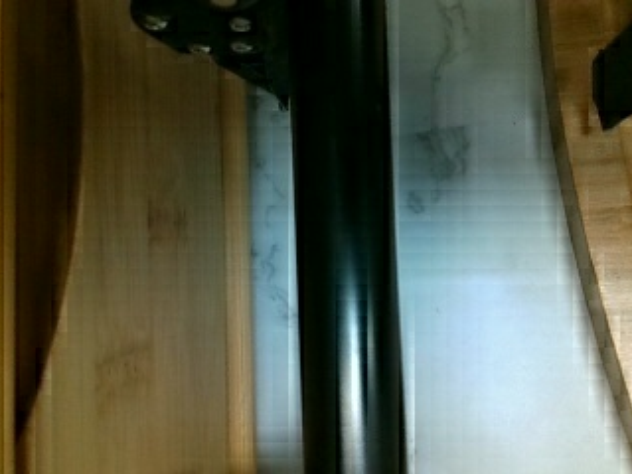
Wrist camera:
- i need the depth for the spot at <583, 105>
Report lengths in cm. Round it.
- ~18 cm.
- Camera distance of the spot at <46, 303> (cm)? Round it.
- ~11 cm.
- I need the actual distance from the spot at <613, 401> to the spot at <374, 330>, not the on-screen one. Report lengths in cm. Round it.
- ~11 cm.
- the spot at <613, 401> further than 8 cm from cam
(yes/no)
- Yes.
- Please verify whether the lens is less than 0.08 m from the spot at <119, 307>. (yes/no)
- No.
